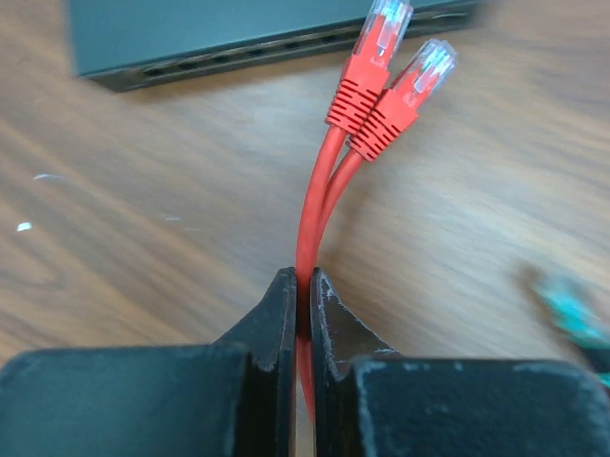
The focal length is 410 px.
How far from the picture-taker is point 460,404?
0.031 m

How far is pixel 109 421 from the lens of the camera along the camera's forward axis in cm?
3.0

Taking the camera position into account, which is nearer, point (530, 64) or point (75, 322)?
point (530, 64)

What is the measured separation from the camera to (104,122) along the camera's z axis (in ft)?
0.596

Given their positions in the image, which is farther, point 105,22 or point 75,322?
point 75,322

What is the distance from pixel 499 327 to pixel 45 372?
0.163 meters

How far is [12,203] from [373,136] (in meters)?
0.174

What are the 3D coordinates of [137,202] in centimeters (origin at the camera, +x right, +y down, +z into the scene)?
(-7.5, -1.1, 18.1)

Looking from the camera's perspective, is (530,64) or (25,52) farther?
(25,52)

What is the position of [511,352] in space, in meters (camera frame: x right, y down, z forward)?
(0.082, 0.049, 0.159)

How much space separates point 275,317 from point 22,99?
174mm

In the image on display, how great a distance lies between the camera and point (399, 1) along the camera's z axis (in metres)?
0.118

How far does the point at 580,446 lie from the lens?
29mm

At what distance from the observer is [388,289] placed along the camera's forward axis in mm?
165

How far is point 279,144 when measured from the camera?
0.169 meters

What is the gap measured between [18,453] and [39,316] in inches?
7.73

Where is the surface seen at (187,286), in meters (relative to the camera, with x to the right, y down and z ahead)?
(-0.052, 0.025, 0.179)

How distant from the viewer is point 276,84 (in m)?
0.168

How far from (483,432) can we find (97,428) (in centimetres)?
2.9

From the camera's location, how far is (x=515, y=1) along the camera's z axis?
0.500ft

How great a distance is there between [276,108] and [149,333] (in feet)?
0.377
